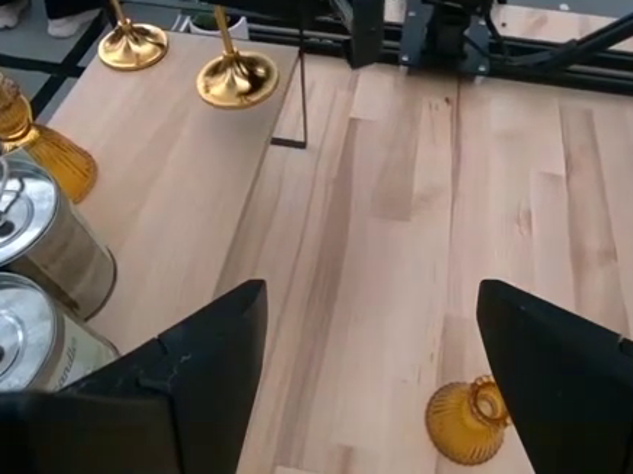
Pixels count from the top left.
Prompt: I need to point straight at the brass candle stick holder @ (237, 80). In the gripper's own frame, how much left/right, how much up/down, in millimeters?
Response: The gripper should go 100 mm left and 32 mm up.

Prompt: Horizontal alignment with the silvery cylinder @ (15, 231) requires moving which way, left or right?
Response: Left, judging by the image.

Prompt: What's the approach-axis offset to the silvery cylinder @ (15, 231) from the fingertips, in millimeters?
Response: It's 138 mm.

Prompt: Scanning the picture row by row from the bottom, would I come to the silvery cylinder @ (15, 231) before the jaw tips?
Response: No.

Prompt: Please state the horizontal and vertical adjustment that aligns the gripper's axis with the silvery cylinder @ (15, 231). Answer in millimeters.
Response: The sideways and vertical offset from the gripper's axis to the silvery cylinder @ (15, 231) is 183 mm left and 34 mm down.

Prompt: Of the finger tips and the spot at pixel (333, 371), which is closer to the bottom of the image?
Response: The spot at pixel (333, 371) is closer to the bottom edge than the finger tips.

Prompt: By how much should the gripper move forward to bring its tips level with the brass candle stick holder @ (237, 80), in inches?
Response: 14 in along the approach axis.

